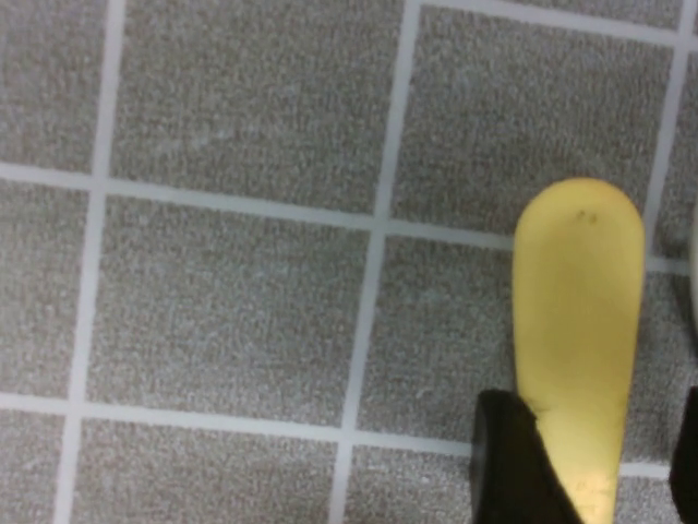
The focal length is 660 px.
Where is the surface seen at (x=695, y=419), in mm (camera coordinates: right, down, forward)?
(58, 25, 109)

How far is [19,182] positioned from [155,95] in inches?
1.10

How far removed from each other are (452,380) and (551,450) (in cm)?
2.1

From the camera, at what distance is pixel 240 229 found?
119 millimetres

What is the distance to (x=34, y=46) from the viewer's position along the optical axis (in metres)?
0.113

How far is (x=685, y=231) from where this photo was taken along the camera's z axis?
12.7cm

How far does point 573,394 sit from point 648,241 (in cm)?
3.3

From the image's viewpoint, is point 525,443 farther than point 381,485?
No

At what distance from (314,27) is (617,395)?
85 millimetres

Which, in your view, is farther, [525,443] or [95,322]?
[95,322]

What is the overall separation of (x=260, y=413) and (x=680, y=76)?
10.0 cm

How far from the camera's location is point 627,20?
0.401 ft

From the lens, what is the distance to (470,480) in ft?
0.400

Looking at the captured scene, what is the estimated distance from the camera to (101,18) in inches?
4.48

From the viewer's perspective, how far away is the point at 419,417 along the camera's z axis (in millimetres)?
125

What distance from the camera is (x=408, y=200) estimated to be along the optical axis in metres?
0.121

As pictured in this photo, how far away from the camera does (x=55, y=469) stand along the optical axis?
0.392ft

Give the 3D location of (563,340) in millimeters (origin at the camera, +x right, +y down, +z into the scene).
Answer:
(39, 12, 117)

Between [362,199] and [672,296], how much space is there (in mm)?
63

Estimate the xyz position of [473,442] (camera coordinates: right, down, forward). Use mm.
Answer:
(21, 29, 110)

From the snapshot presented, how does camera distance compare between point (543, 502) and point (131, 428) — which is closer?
point (543, 502)
